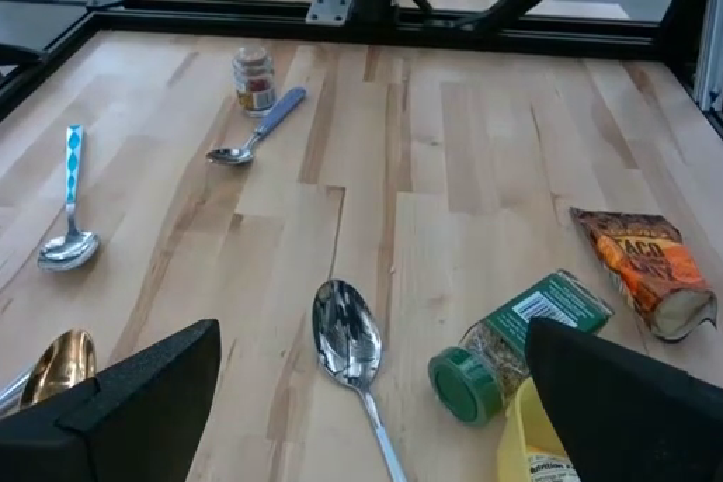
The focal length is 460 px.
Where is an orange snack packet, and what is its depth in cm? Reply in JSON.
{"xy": [642, 252], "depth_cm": 33.3}
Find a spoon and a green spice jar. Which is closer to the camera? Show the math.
Spoon: at (346, 330), depth: about 27.5 cm
Green spice jar: at (479, 373), depth: about 23.9 cm
Depths: 23.9 < 27.5
Closer to the camera: green spice jar
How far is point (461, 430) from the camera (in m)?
0.26
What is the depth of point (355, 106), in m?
0.48
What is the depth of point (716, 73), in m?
0.48
